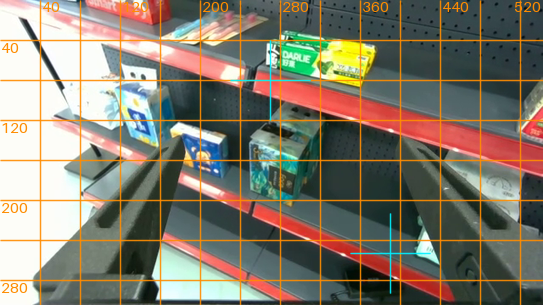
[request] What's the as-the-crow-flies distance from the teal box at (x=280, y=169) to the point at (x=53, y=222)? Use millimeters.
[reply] 1111
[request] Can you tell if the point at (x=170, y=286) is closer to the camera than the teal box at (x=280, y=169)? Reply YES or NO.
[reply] NO
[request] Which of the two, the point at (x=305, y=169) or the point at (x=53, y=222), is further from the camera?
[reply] point at (x=53, y=222)
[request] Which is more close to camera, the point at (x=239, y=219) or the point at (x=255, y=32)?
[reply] point at (x=255, y=32)
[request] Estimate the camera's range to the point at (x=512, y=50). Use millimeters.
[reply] 574
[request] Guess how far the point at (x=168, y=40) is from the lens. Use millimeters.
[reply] 568
